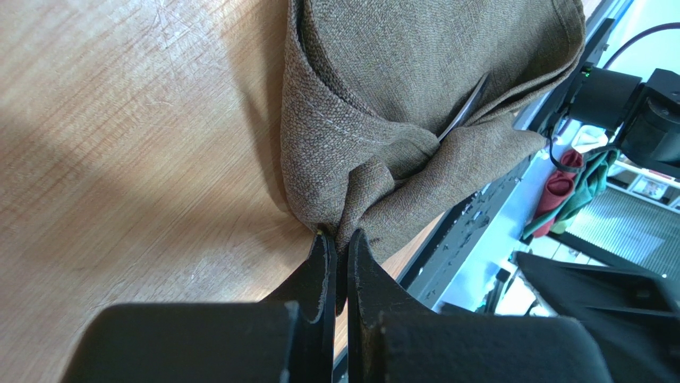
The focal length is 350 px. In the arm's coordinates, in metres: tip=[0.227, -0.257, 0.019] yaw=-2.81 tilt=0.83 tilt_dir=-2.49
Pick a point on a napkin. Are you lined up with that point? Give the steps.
Napkin: pixel (415, 64)
Spot straight below the gripper: (320, 223)
Error right in the image ~ 0.052 m
Error up in the image ~ 0.061 m
Image right, in the arm's axes = (cos(yaw), sin(yaw)) = (cos(-2.81), sin(-2.81)) = (-0.946, -0.326)
Image up, in the arm's axes = (-sin(yaw), cos(yaw)) = (0.326, -0.946)
Move = error right * image right + error up * image up = 0.052 * (-0.946, -0.326) + 0.061 * (0.326, -0.946) = (-0.029, -0.075) m
Goal = tip + move = (0.227, -0.257) + (-0.029, -0.075) = (0.198, -0.332) m
Length of the move = sqrt((-0.029)**2 + (-0.075)**2) = 0.080 m
Lined up (within 0.02 m)? 0.080 >= 0.02, so no
